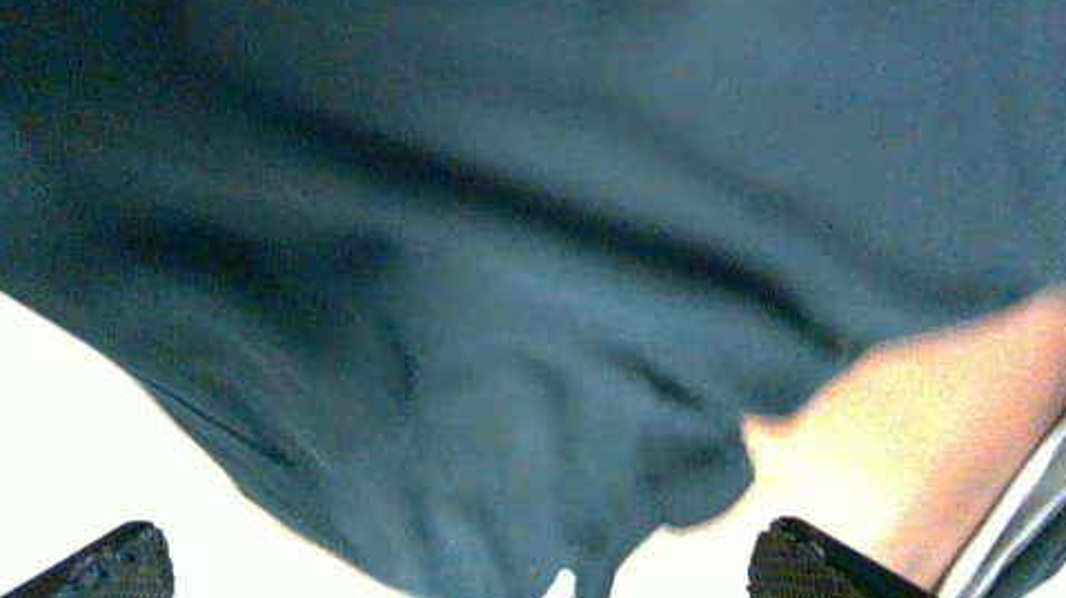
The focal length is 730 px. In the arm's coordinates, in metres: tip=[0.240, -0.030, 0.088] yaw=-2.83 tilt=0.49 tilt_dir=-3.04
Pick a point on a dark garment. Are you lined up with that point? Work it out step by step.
Dark garment: at (481, 178)
Going straight down, the gripper lands at: (261, 241)
Gap right in the picture ≈ 0.060 m
Gap up in the picture ≈ 0.006 m
Picture right, in the arm's axes = (cos(yaw), sin(yaw)) = (cos(-2.83), sin(-2.83)) = (-0.952, -0.307)
Picture up, in the arm's axes = (-sin(yaw), cos(yaw)) = (0.307, -0.952)
Move = gap right × picture right + gap up × picture up = 0.060 × (-0.952, -0.307) + 0.006 × (0.307, -0.952) = (-0.055, -0.024) m
Goal = tip + move = (0.240, -0.030) + (-0.055, -0.024) = (0.185, -0.054) m
Length of the move = √((-0.055)² + (-0.024)²) = 0.060 m
Lined up (within 0.02 m)? 0.060 ≥ 0.02, so no
